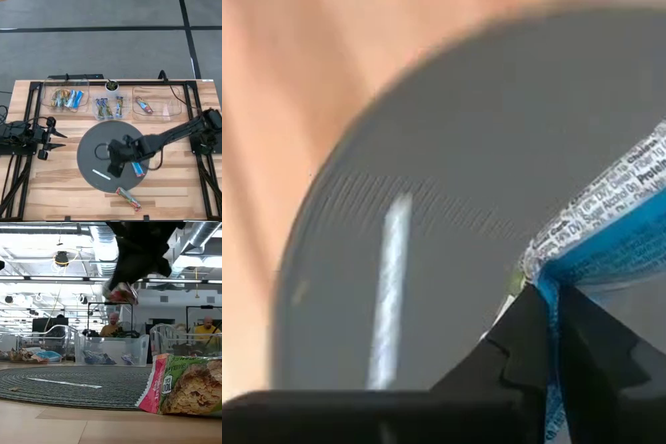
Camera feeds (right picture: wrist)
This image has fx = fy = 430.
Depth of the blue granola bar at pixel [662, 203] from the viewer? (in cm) The blue granola bar at pixel [662, 203] lies at roughly 9.2 cm from the camera.
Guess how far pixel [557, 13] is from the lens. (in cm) In camera coordinates, pixel [557, 13] has a depth of 25.1 cm.
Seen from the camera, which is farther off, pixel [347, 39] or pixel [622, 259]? Ranking pixel [347, 39] and pixel [622, 259] by depth, the farther comes out as pixel [347, 39].
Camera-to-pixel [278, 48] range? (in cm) The range from the camera to pixel [278, 48] is 30.4 cm.
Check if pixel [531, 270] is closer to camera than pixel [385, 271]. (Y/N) Y
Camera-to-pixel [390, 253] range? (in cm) The camera is separated from pixel [390, 253] by 24.3 cm.
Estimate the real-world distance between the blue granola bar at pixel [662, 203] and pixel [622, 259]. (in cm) Measured point to point, the blue granola bar at pixel [662, 203] and pixel [622, 259] are 1.7 cm apart.
